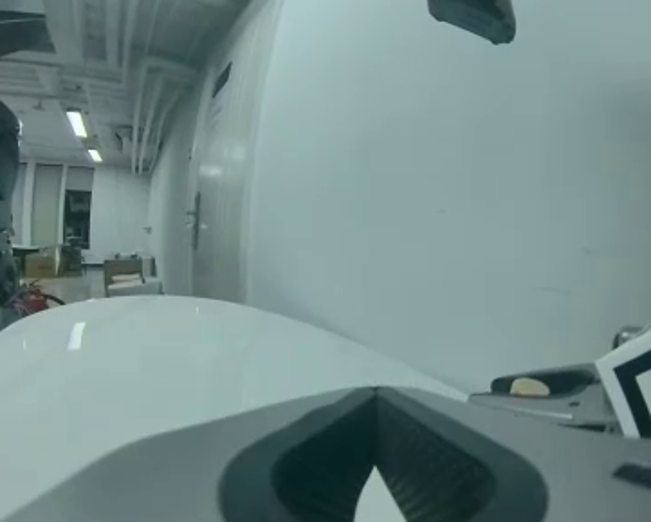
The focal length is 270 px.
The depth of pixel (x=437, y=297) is 28.5 cm.
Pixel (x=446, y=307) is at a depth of 27.6 cm.
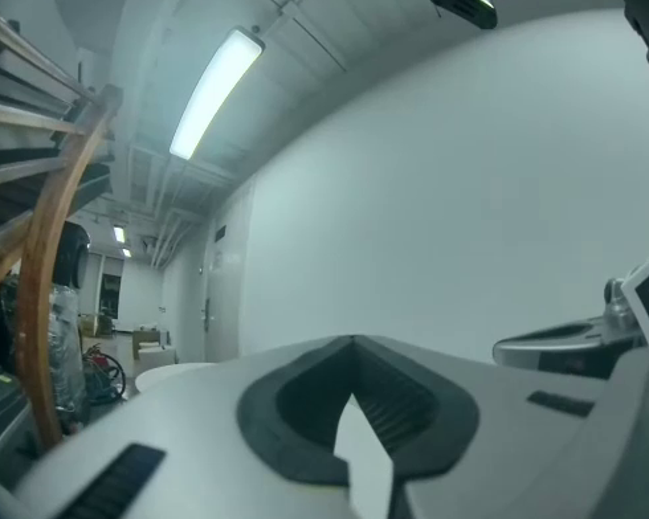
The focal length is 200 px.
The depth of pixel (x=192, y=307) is 162.8 cm.
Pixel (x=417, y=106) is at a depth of 42.9 cm.
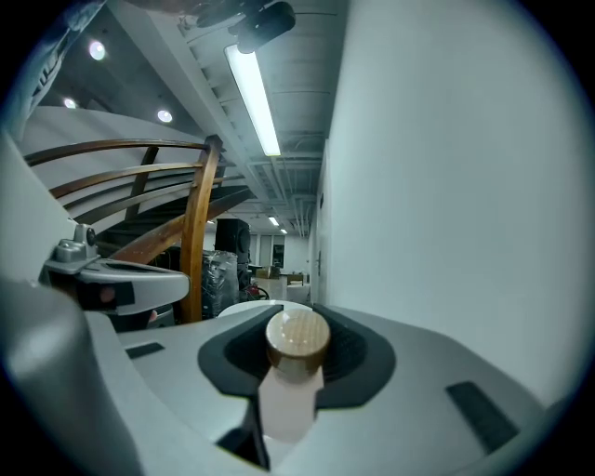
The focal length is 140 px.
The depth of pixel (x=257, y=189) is 180.1 cm.
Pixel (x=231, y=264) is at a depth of 124.0 cm.
